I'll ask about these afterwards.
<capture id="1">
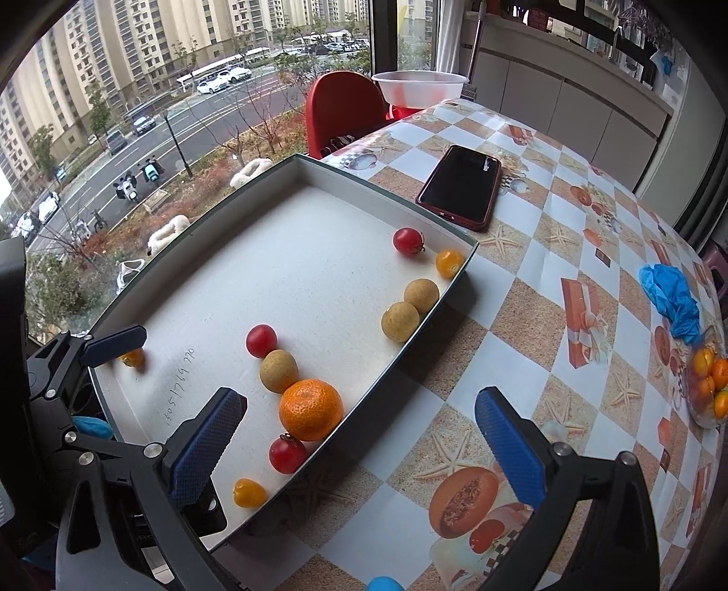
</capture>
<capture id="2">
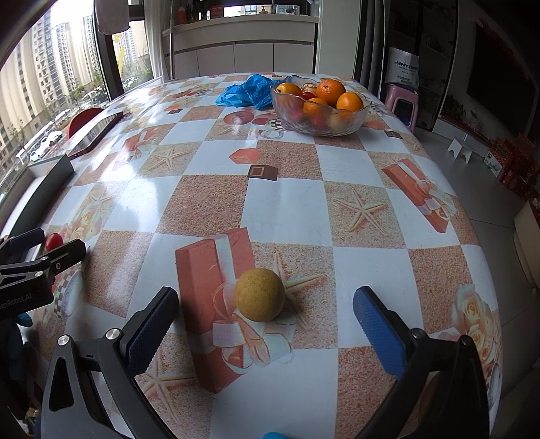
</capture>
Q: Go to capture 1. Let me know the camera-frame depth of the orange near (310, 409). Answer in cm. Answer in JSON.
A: {"value_cm": 14.2}
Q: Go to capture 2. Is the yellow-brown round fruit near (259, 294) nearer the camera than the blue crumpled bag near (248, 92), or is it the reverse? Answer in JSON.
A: {"value": "yellow-brown round fruit"}
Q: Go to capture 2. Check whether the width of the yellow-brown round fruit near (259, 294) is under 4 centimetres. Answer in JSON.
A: {"value": true}
